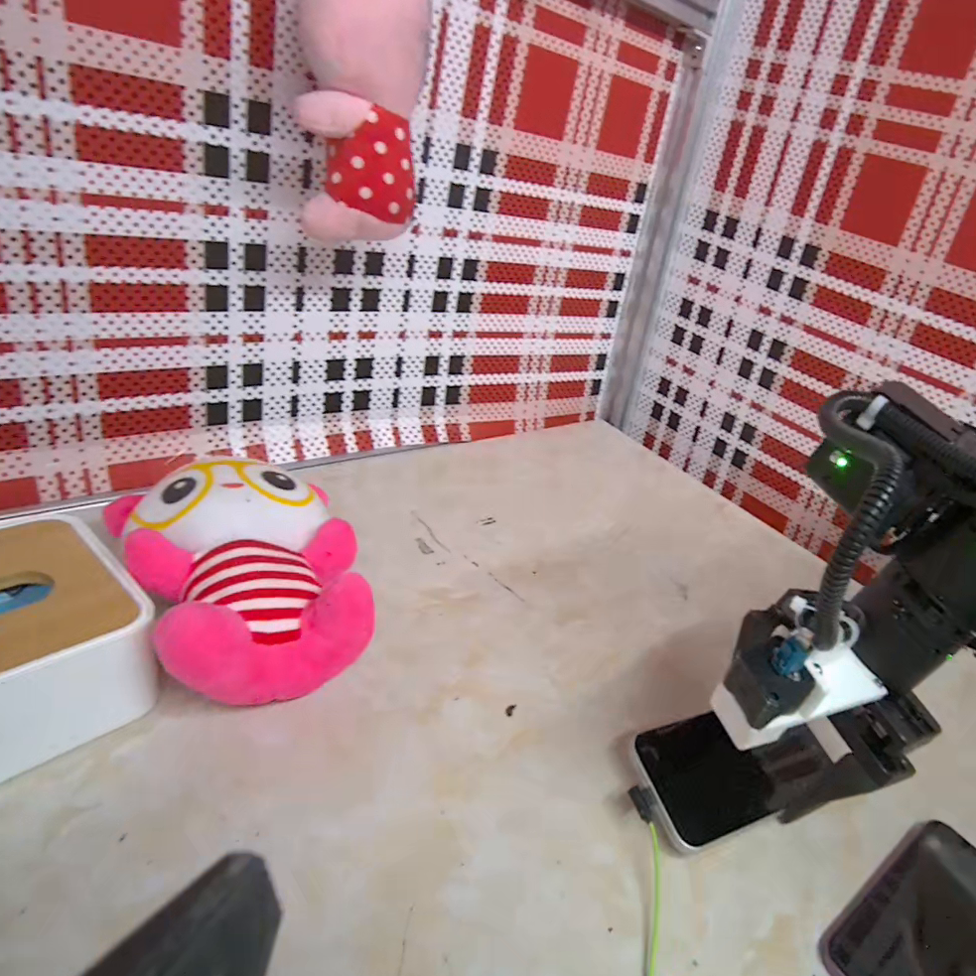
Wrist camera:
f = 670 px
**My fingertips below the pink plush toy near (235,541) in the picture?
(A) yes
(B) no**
A

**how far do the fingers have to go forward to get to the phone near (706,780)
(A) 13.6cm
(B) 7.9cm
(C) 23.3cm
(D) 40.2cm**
C

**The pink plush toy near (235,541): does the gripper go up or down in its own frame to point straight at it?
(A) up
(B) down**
B

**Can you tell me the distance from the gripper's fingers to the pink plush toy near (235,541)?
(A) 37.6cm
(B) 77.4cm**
A

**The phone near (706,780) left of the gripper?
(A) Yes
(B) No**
B

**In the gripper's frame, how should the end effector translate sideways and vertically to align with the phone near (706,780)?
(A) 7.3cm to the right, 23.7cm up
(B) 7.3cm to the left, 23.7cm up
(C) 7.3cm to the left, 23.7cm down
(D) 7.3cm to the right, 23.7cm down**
D

